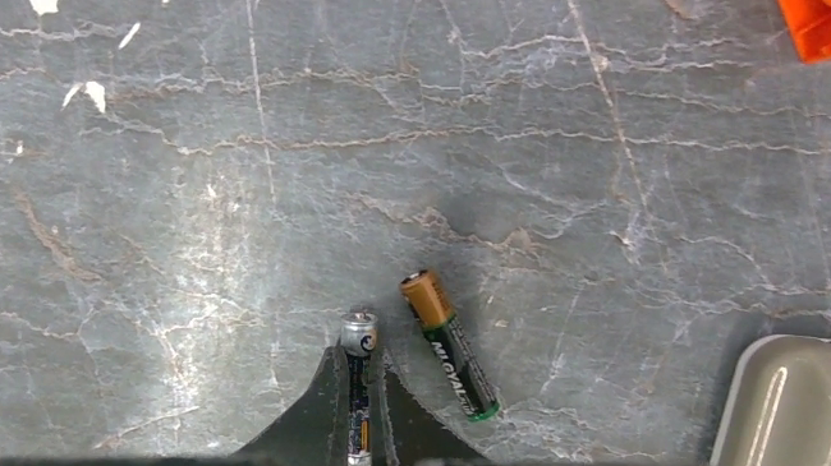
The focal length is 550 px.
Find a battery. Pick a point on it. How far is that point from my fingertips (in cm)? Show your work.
Where the fingertips would meet: pixel (362, 357), depth ≈ 15.0 cm
Battery: pixel (421, 287), depth ≈ 14.1 cm
Forward = object depth - fingertip depth = 14.1 - 15.0 = -0.9 cm
Right of the fingertips ≈ 1.5 cm
Down from the fingertips ≈ -1.9 cm
Total distance = √(forward² + right² + down²) = √((-0.9)² + 1.5² + (-1.9)²) = 2.6 cm
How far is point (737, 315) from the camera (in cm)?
14.5
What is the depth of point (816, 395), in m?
0.130
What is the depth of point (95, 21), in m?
0.138
